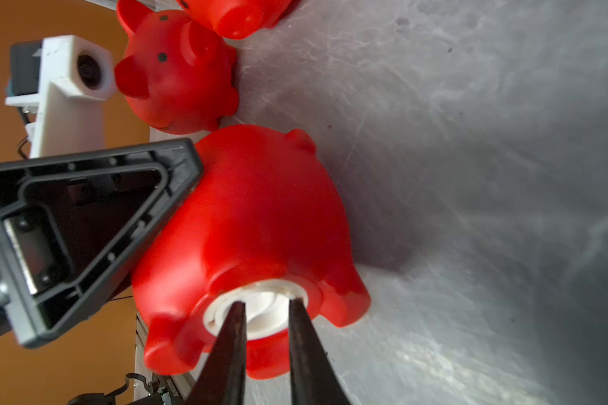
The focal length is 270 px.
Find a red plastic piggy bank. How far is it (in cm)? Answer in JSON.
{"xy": [252, 243], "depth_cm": 9.2}
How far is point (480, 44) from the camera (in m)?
0.106
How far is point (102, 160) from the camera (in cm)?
10.5
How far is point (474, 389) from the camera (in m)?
0.101
